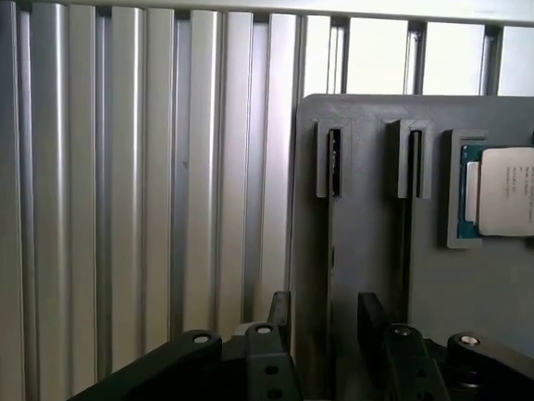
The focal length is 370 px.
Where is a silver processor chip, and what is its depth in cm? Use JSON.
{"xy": [519, 180], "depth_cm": 17.1}
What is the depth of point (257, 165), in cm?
19.5
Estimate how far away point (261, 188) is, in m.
0.195
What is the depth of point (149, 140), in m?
0.192
